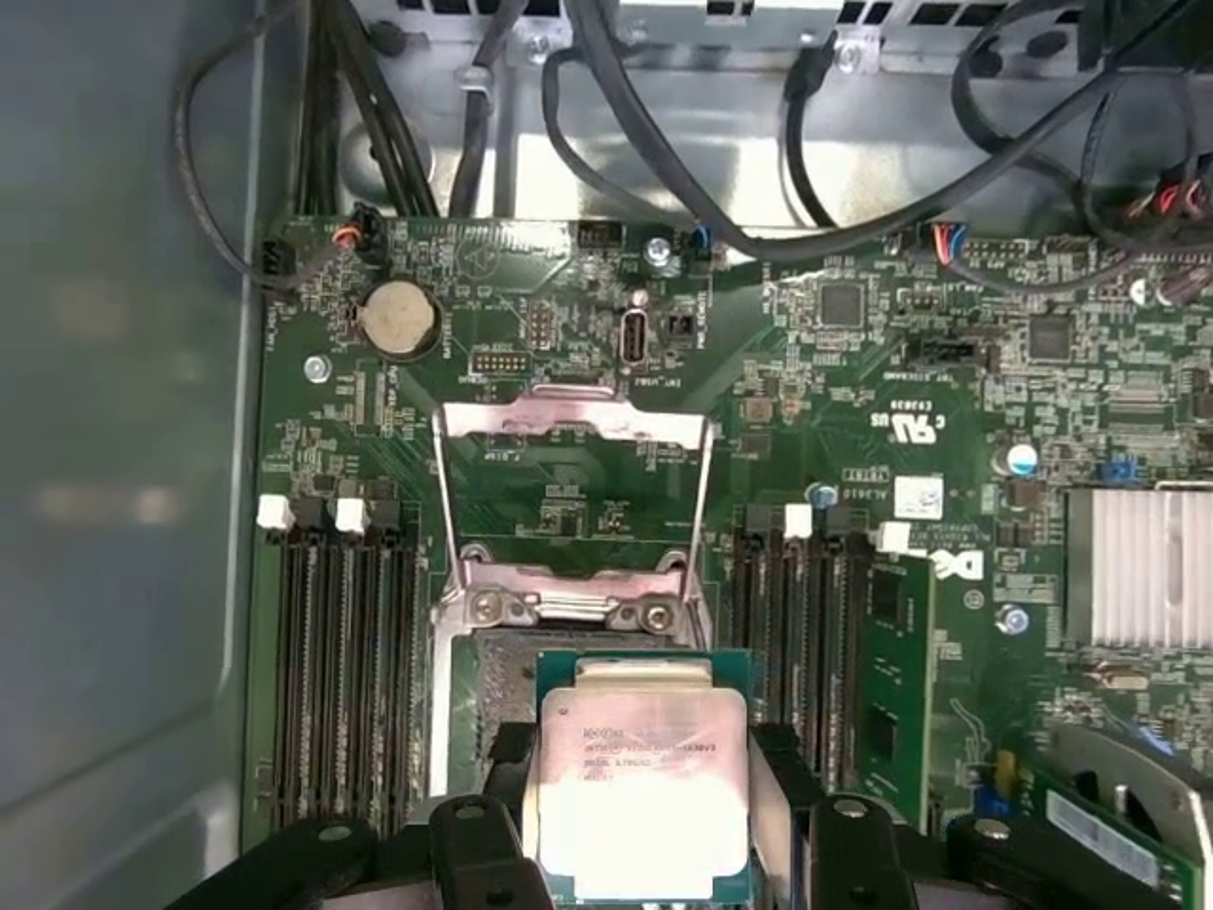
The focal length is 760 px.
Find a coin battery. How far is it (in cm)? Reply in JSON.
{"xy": [398, 317], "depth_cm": 20.5}
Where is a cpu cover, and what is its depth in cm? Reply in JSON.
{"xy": [571, 404], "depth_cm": 20.7}
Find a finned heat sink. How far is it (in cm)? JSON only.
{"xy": [1136, 567], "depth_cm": 19.2}
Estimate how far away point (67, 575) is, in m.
0.14
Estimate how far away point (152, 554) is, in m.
0.17
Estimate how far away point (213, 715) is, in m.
0.20
